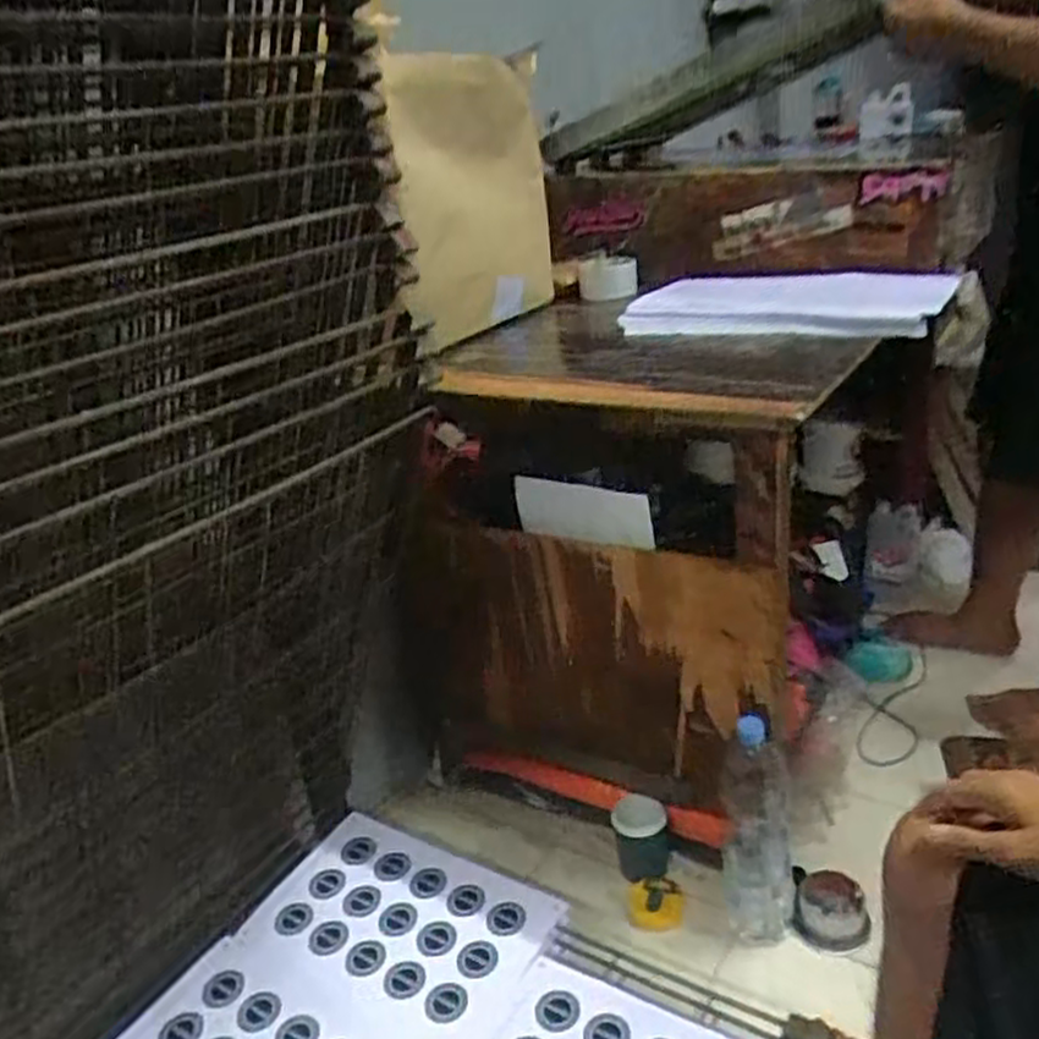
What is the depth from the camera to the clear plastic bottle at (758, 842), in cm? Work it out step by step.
Edge pixels: (747, 712), (762, 943)
True size across the line of sight ≈ 29.6 cm
Size in the image = √((762 − 747)² + (943 − 712)²) = 231 px
Focal length ≈ 890 px
Distance = focal length × true size ÷ size in the image = 890 × 29.6 ÷ 231 = 114.0 cm
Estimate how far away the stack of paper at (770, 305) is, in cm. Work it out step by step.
Edge pixels: (627, 305), (948, 305)
True size across the line of sight ≈ 38.1 cm
Size in the image = 948 − 627 = 321 px
Distance = focal length × true size ÷ size in the image = 890 × 38.1 ÷ 321 = 105.6 cm
